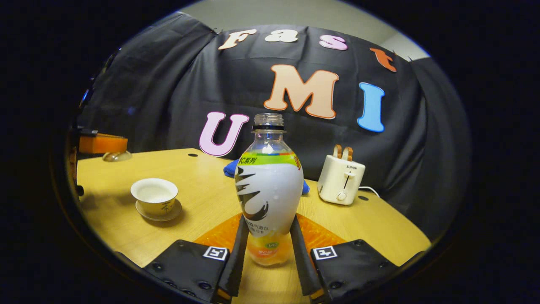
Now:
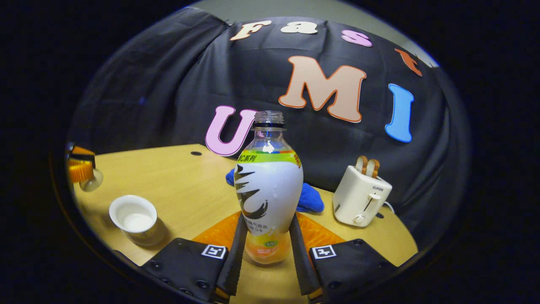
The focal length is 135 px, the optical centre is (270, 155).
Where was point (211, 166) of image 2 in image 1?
[206, 165]
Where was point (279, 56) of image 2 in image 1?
[263, 65]
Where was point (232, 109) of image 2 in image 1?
[222, 115]
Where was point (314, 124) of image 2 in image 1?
[295, 123]
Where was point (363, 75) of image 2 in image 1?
[336, 77]
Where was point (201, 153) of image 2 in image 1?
[196, 155]
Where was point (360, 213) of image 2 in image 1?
[341, 190]
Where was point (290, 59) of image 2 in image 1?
[272, 67]
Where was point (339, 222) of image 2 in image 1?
[325, 201]
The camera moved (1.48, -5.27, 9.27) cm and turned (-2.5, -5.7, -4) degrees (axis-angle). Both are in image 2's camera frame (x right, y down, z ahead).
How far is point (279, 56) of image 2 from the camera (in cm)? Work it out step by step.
Same point in image 1: (263, 65)
Lens distortion: too large to triangulate
Estimated depth ≈ 54.0 cm
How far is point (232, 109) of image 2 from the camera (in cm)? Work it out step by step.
Same point in image 1: (222, 115)
Lens distortion: too large to triangulate
Estimated depth ≈ 74.3 cm
